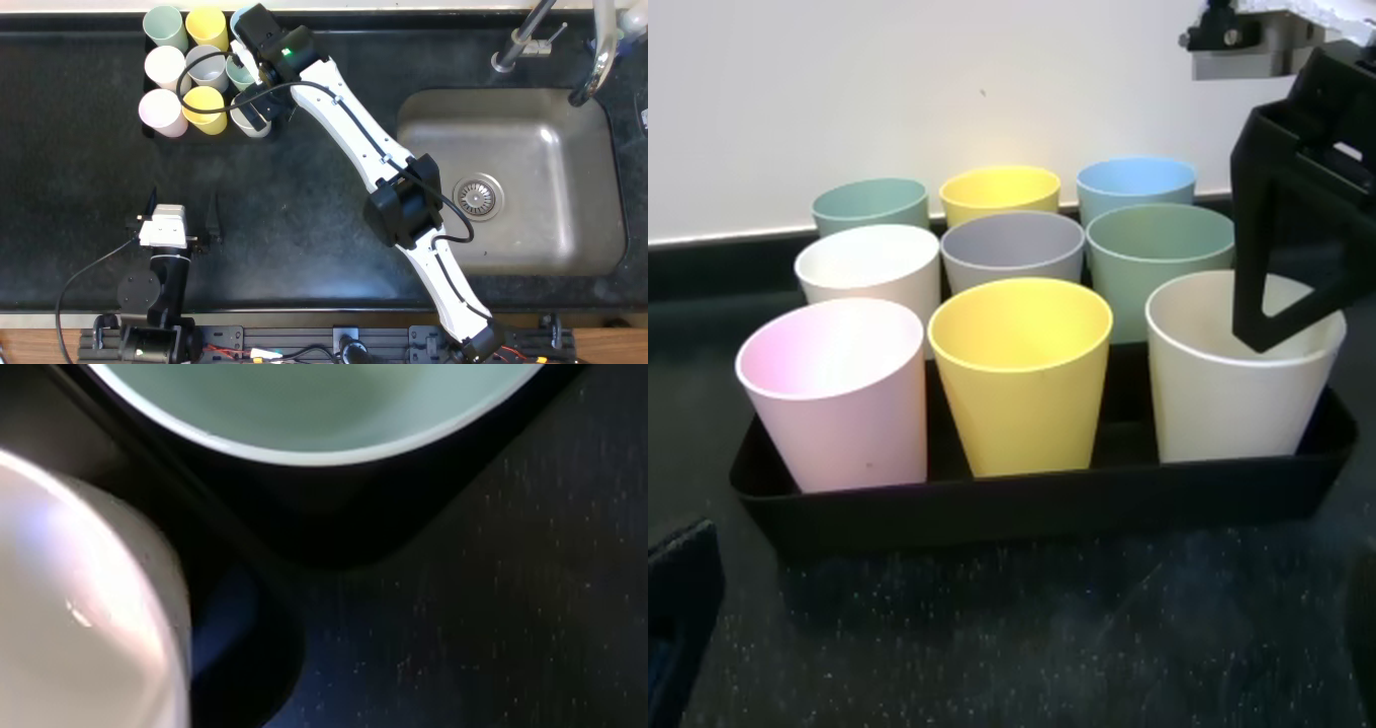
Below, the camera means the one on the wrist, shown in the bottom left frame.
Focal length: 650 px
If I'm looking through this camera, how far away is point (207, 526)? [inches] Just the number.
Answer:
6.4
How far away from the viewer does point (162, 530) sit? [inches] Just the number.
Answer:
6.3
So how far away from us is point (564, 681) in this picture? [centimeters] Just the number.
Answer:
17.7
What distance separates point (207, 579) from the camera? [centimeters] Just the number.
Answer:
16.4
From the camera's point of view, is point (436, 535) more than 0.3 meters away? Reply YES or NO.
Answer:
NO
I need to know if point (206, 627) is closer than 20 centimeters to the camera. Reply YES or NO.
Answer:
YES
